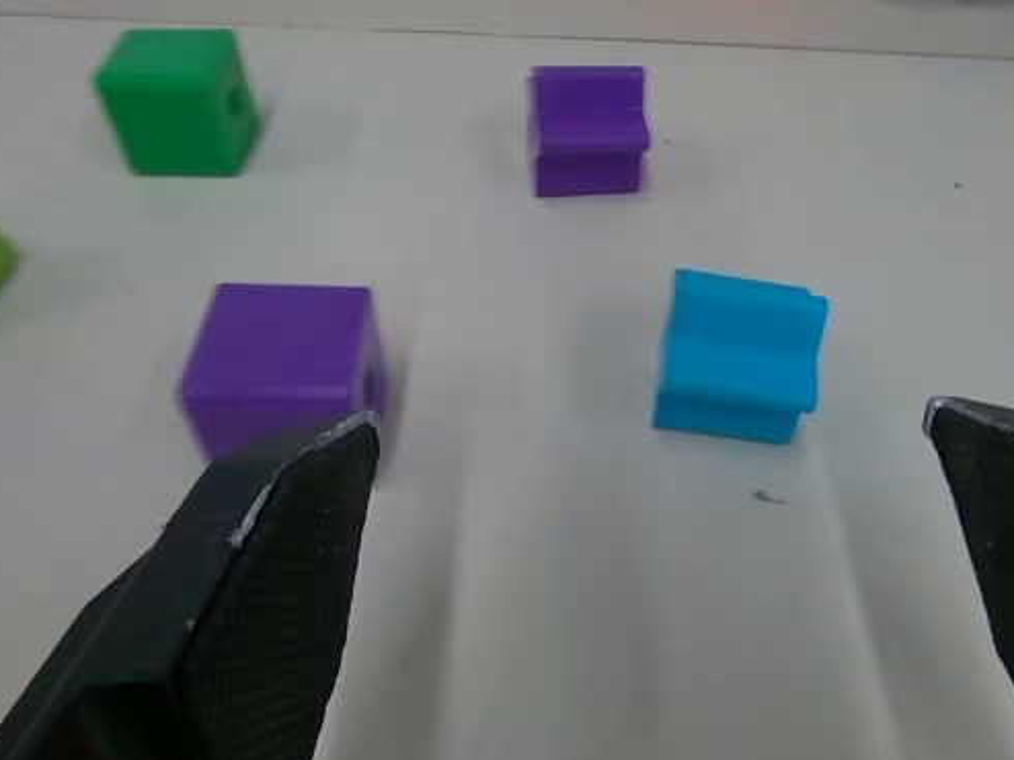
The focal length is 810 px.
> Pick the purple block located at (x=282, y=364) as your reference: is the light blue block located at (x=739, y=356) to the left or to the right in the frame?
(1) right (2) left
(1) right
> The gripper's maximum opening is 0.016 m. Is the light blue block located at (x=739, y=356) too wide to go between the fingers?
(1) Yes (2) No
(1) Yes
